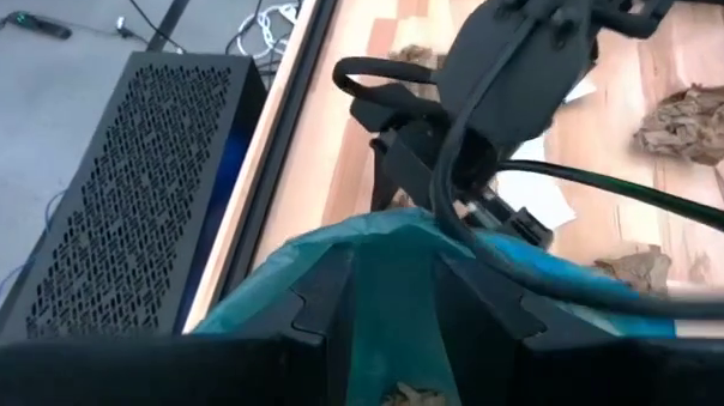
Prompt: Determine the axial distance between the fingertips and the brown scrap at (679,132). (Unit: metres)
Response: ~0.271 m.

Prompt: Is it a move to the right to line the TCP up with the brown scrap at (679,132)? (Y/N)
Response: Y.

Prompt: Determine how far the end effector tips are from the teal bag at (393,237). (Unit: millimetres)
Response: ~7 mm.

